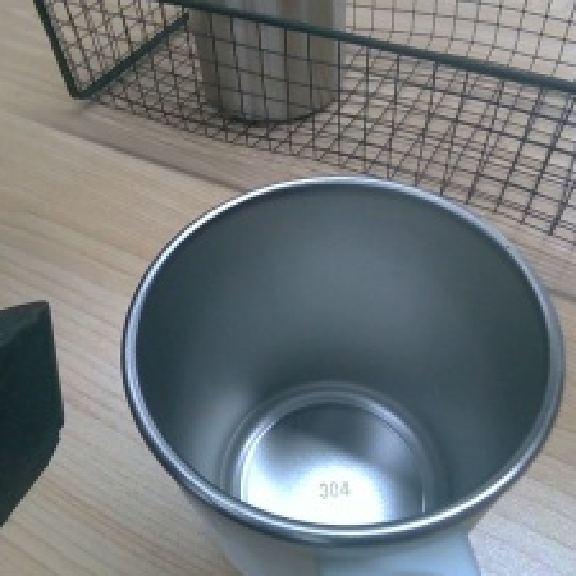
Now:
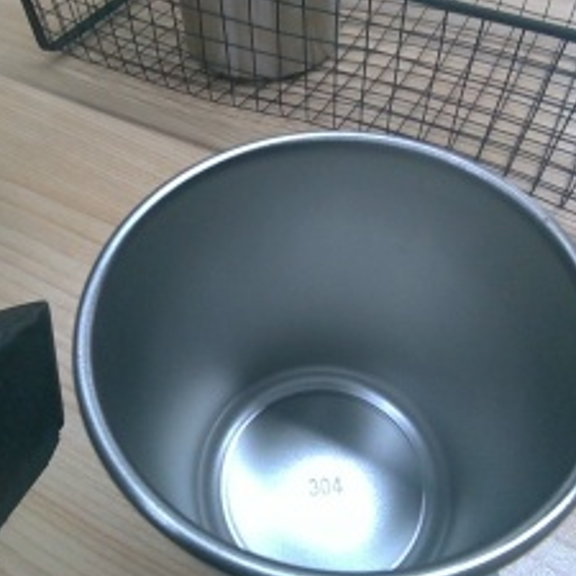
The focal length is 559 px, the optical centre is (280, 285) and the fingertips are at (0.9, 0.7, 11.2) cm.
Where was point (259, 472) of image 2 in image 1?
[275, 476]
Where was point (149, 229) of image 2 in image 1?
[180, 260]
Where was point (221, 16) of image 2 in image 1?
[235, 68]
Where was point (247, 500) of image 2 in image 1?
[263, 499]
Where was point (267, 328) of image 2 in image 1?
[279, 346]
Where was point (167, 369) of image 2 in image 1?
[197, 384]
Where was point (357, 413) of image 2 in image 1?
[363, 423]
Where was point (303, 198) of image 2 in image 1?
[308, 232]
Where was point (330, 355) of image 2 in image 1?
[339, 371]
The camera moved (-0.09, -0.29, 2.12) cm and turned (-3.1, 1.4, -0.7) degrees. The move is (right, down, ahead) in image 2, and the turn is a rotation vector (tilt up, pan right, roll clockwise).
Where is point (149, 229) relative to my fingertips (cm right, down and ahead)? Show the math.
Same point in image 1: (180, 260)
Lens distortion: small
With the camera's turn undone = (180, 260) rotated by (3.1, -1.4, 0.7) degrees = (166, 228)
Disparity in x = 166 − 149 = 17 px
Pixels from centre = 166 − 280 = -114 px
Depth = (focal length × move right − pixels from centre × move ahead) ÷ disparity = (559 × (-0.09) − (-114) × 2.12) ÷ 17 = (-50.31 − (-241.68)) ÷ 17 = 191.37 ÷ 17 = 11.3 cm
Right of the camera = (x − centre x) × depth ÷ focal length = (149 − 280) × 11.3 ÷ 559 = -2.6 cm
Down from the camera = (y − centre y) × depth ÷ focal length = (229 − 285) × 11.3 ÷ 559 = -1.1 cm
Offset = (right, down, depth) − fingertips = (-2.6, -1.1, 11.3) − (0.9, 0.7, 11.2) = (-3.5, -1.8, 0.1) cm
Between the fingers? maybe
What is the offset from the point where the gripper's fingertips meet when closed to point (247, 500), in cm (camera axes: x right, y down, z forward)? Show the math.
Same point in image 1: (263, 499)
Lens distortion: small
With the camera's turn undone = (263, 499) rotated by (3.1, -1.4, 0.7) degrees = (247, 465)
Disparity in y = 465 − 500 = -35 px
Pixels from centre = 465 − 285 = 180 px
Depth = (focal length × move down − pixels from centre × move ahead) ÷ disparity = (559 × (-0.29) − 180 × 2.12) ÷ (-35) = (-162.11 − 381.6) ÷ (-35) = -543.71 ÷ (-35) = 15.5 cm
Right of the camera = (x − centre x) × depth ÷ focal length = (247 − 280) × 15.5 ÷ 559 = -0.9 cm
Down from the camera = (y − centre y) × depth ÷ focal length = (500 − 285) × 15.5 ÷ 559 = 6.0 cm
Offset = (right, down, depth) − fingertips = (-0.9, 6.0, 15.5) − (0.9, 0.7, 11.2) = (-1.8, 5.3, 4.3) cm
Between the fingers? no
